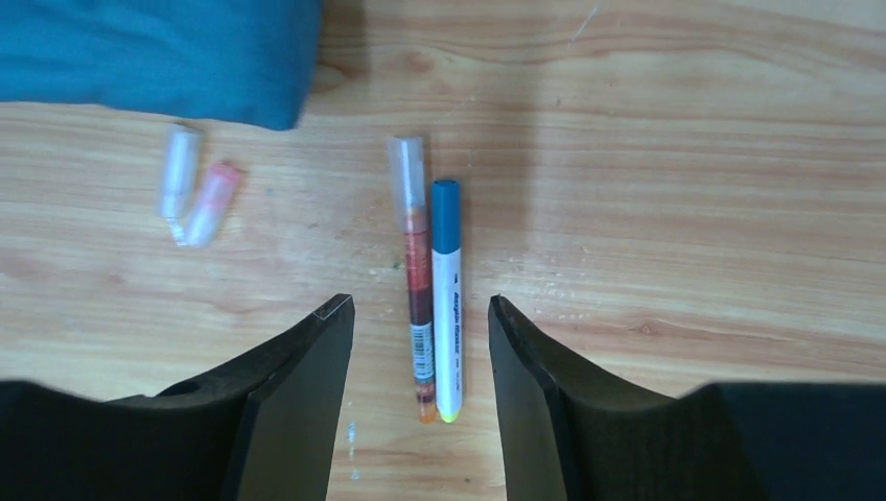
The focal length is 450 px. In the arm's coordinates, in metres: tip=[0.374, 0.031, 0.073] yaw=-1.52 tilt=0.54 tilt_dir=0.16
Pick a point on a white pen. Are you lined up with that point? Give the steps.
White pen: at (448, 313)
Where the gripper would land: (433, 255)
Offset right in the image ~ 0.008 m
Offset up in the image ~ -0.027 m
Image right, in the arm's axes = (cos(yaw), sin(yaw)) = (cos(-1.52), sin(-1.52)) = (0.051, -0.999)
Image up, in the arm's axes = (-sin(yaw), cos(yaw)) = (0.999, 0.051)
Move = offset right * image right + offset up * image up = 0.008 * (0.051, -0.999) + (-0.027) * (0.999, 0.051) = (-0.027, -0.009) m
New position = tip + move = (0.374, 0.031) + (-0.027, -0.009) = (0.347, 0.022) m
Length of the move = sqrt((-0.027)**2 + (-0.009)**2) = 0.028 m
Lined up (within 0.02 m)? 0.028 >= 0.02, so no
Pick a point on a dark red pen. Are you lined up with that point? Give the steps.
Dark red pen: at (417, 292)
Where the gripper would land: (433, 255)
Offset right in the image ~ -0.007 m
Offset up in the image ~ -0.020 m
Image right, in the arm's axes = (cos(yaw), sin(yaw)) = (cos(-1.52), sin(-1.52)) = (0.051, -0.999)
Image up, in the arm's axes = (-sin(yaw), cos(yaw)) = (0.999, 0.051)
Move = offset right * image right + offset up * image up = -0.007 * (0.051, -0.999) + (-0.020) * (0.999, 0.051) = (-0.020, 0.006) m
New position = tip + move = (0.374, 0.031) + (-0.020, 0.006) = (0.354, 0.037) m
Length of the move = sqrt((-0.020)**2 + 0.006**2) = 0.021 m
Lined up (within 0.02 m)? 0.021 >= 0.02, so no
